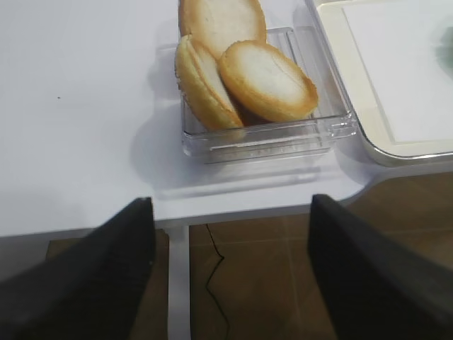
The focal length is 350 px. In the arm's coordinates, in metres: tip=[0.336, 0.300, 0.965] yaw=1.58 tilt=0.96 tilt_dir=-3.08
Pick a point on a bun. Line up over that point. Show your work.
Bun: pixel (265, 79)
Spot straight below the gripper: (244, 309)
Gap right in the image ≈ 0.027 m
Gap up in the image ≈ 0.179 m
Image right, in the arm's axes = (cos(yaw), sin(yaw)) = (cos(1.58), sin(1.58)) = (-0.009, 1.000)
Image up, in the arm's axes = (-sin(yaw), cos(yaw)) = (-1.000, -0.009)
Move = gap right × image right + gap up × image up = 0.027 × (-0.009, 1.000) + 0.179 × (-1.000, -0.009) = (-0.179, 0.025) m
Goal = tip + move = (0.336, 0.300) + (-0.179, 0.025) = (0.157, 0.325) m
Distance to move = √((-0.179)² + 0.025²) = 0.181 m
Already lined up (within 0.02 m)? 0.181 ≥ 0.02, so no
